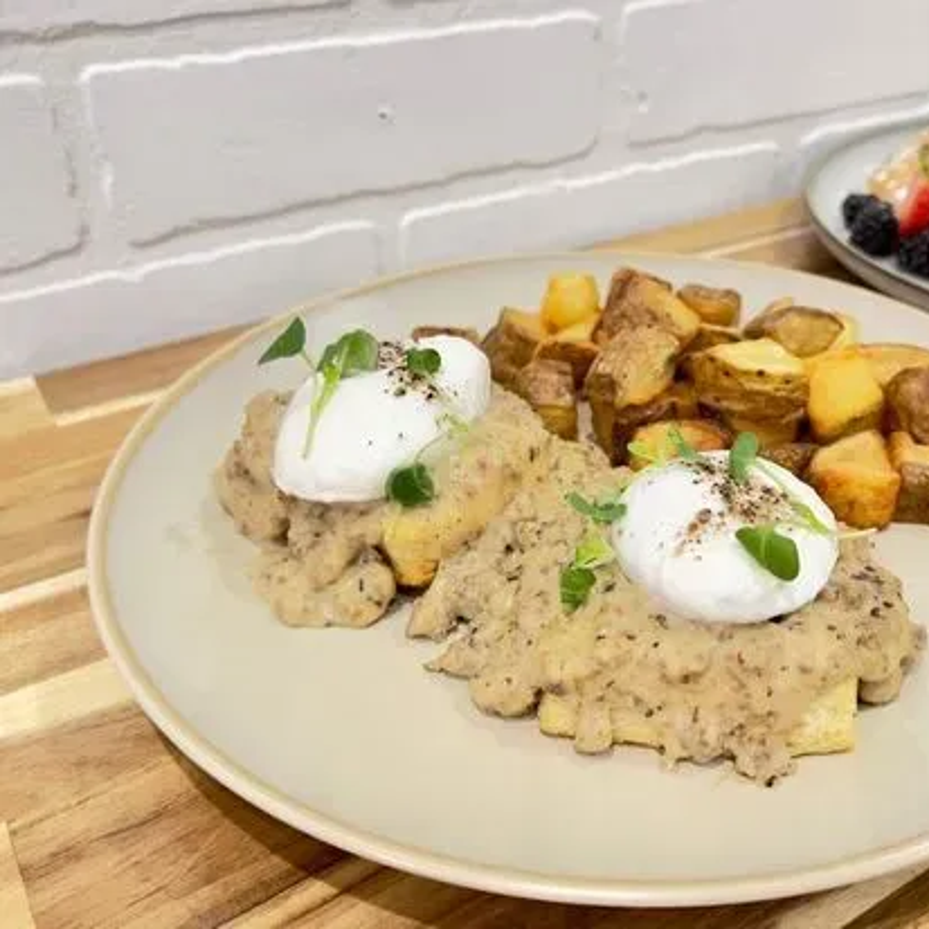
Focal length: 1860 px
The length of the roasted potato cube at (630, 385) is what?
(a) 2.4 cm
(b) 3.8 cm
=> b
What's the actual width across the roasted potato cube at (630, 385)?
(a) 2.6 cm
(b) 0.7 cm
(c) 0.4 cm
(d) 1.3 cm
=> a
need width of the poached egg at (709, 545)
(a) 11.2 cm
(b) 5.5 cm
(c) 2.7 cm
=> b
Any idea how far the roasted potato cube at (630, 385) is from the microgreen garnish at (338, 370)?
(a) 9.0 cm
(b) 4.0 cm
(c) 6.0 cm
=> a
